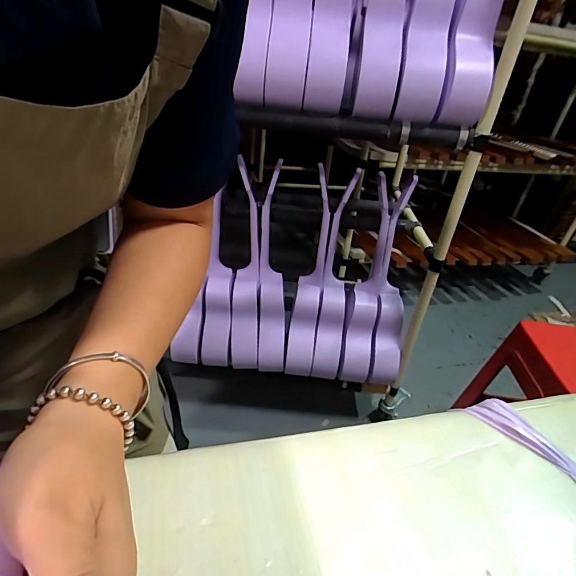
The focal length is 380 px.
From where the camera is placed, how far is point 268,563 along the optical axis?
0.215m

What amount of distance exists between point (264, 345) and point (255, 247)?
0.268m

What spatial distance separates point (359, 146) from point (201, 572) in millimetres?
1464

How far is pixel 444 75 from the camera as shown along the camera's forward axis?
69.8 cm

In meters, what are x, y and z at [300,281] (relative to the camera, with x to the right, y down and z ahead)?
(0.035, -0.018, 1.060)

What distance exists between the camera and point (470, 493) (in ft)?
0.864

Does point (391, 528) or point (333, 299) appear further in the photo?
point (333, 299)

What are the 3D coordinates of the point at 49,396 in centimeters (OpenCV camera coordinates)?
(-10.9, 5.0, 17.6)

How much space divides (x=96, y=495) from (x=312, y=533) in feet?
0.464

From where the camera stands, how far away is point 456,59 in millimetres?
697

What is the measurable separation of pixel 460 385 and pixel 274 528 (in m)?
1.293

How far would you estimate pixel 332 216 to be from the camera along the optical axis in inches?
40.55

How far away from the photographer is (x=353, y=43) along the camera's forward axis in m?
0.718

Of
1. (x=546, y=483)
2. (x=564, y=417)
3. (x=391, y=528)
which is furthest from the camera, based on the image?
(x=564, y=417)

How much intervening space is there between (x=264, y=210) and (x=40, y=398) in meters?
0.895

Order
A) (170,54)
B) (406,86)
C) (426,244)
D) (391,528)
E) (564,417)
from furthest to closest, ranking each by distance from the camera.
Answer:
(426,244) → (406,86) → (564,417) → (391,528) → (170,54)

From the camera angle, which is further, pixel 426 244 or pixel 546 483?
pixel 426 244

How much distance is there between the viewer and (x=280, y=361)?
1.043 metres

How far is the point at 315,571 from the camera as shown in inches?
8.42

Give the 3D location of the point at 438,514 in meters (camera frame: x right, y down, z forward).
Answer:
(0.098, 0.148, 0.251)

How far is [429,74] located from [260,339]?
71.2 centimetres

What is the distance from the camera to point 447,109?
0.720 metres

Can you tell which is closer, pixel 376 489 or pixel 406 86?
pixel 376 489
